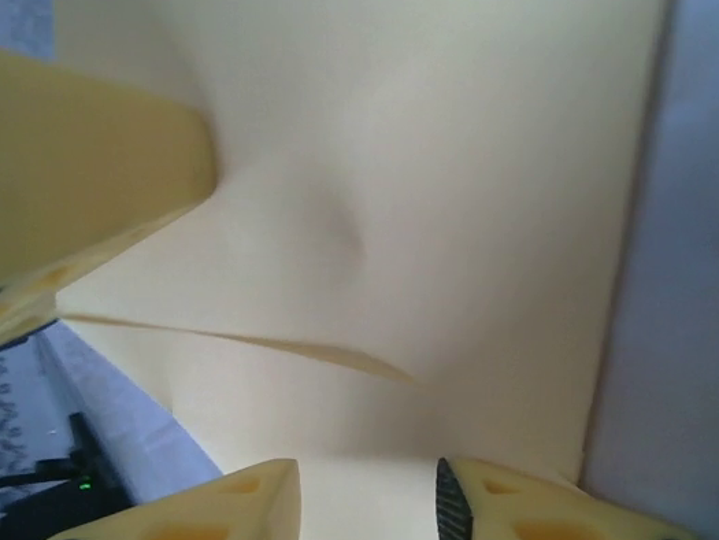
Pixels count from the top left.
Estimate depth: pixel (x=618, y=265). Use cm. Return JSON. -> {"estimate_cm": 6.8}
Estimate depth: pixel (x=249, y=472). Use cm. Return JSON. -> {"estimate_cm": 8.3}
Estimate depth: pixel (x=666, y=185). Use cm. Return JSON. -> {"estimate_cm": 6.2}
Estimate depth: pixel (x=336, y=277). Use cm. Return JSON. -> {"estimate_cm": 11.4}
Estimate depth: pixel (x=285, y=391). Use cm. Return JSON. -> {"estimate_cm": 14.3}
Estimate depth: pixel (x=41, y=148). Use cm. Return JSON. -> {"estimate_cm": 7.5}
